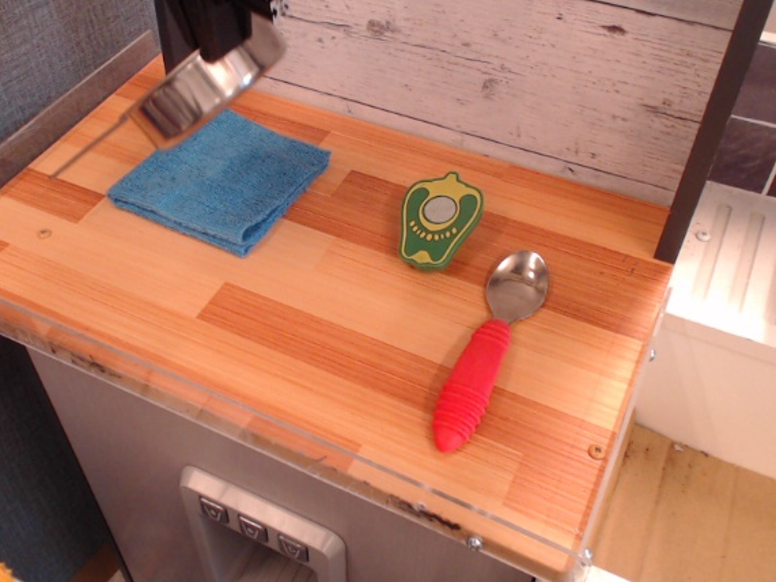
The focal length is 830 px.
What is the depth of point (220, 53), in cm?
38.3
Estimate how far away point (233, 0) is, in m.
0.356
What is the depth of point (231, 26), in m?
0.384
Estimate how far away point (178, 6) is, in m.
0.377
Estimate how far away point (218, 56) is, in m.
0.385
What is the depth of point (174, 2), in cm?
37.5
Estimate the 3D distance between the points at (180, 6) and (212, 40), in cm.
2.2
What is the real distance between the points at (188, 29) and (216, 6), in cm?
3.5
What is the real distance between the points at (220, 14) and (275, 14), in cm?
3.2
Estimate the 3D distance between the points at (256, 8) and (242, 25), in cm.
4.4
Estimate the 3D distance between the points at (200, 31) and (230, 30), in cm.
1.9
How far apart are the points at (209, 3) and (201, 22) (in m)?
0.017
